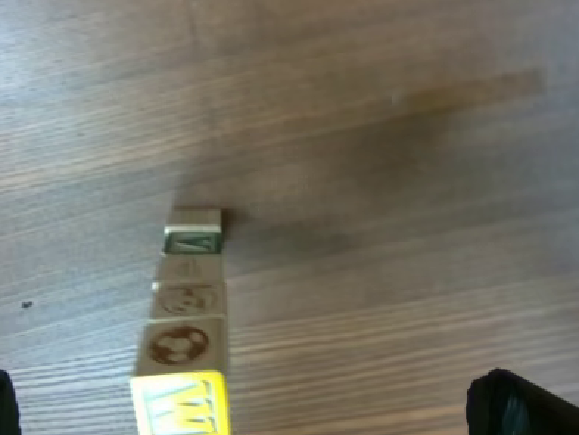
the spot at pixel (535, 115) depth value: 288 mm
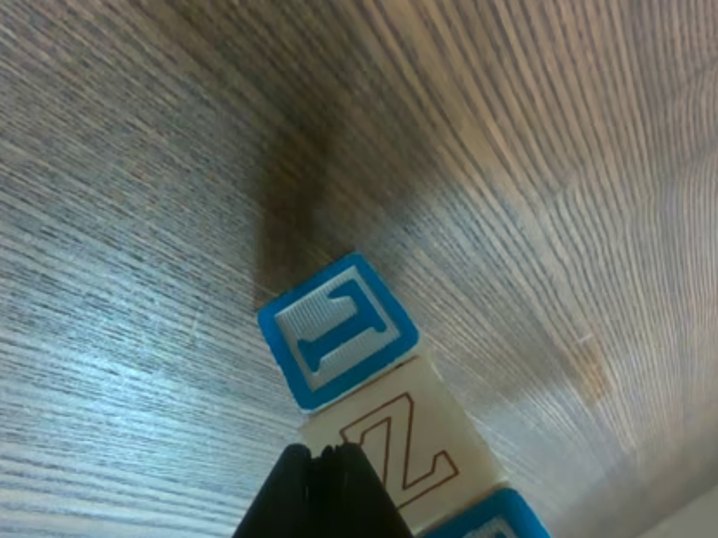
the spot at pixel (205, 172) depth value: 101 mm
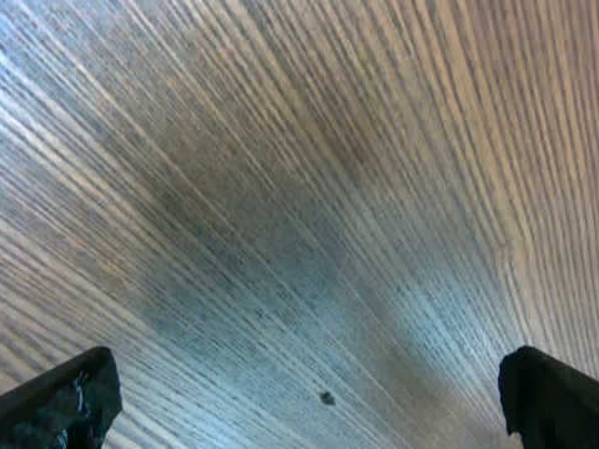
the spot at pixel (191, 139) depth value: 93 mm
